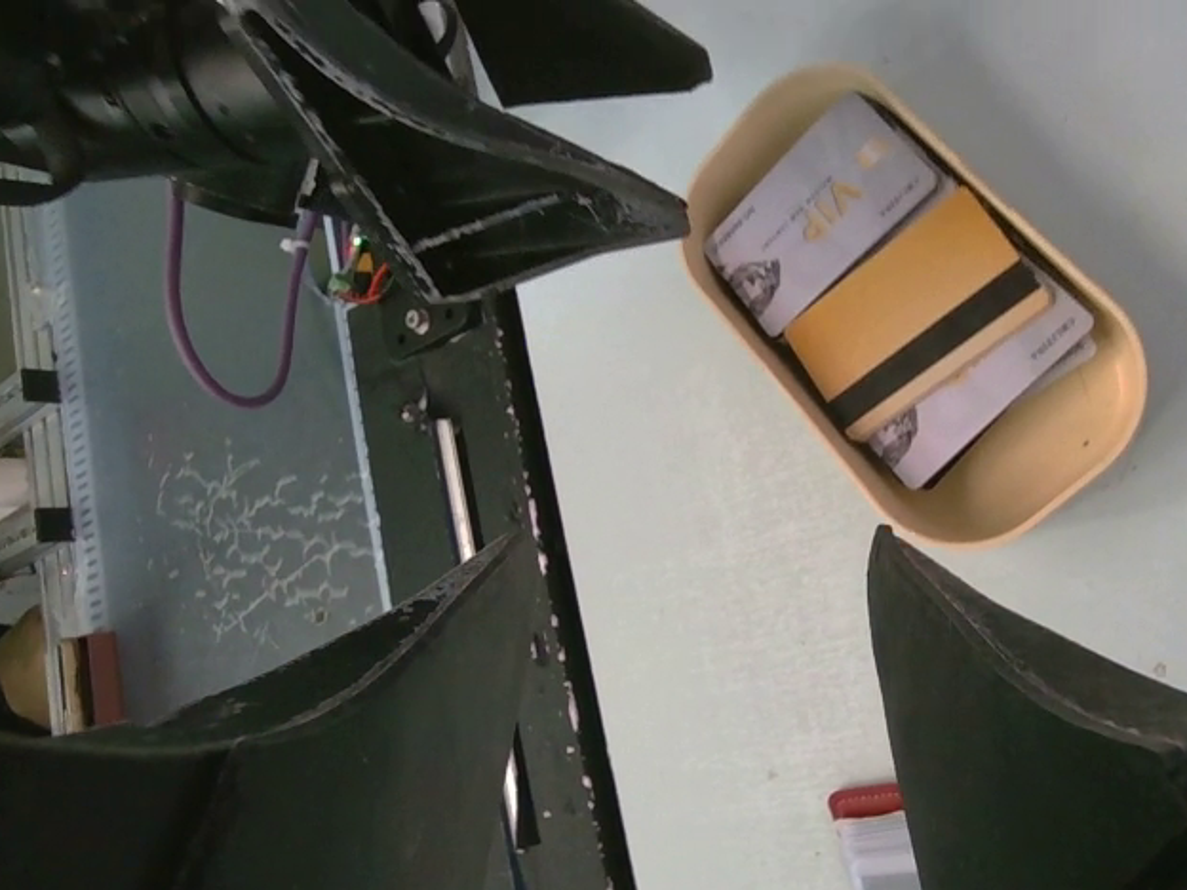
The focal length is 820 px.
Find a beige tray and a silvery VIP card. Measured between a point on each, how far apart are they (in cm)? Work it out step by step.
Beige tray: at (1056, 438), depth ≈ 29.6 cm
Silvery VIP card: at (851, 181), depth ≈ 31.3 cm
Offset in the image plane ≈ 12.2 cm
Depth offset = 31.3 − 29.6 = 1.7 cm
Straight-line distance = √(offset in the image plane² + depth offset²) = √(12.2² + 1.7²) = 12.3 cm
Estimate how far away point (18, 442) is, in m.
0.739
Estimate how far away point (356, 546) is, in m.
0.493
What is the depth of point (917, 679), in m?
0.113
